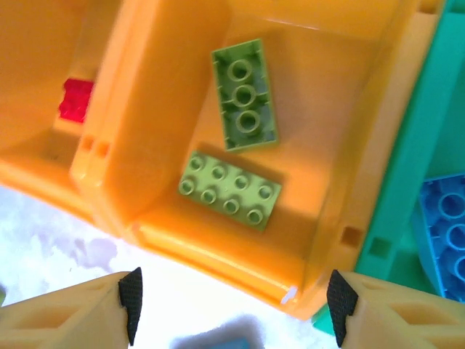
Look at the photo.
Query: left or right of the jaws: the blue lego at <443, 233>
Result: Right.
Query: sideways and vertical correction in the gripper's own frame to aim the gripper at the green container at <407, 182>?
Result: 6.1 centimetres to the right, 2.7 centimetres up.
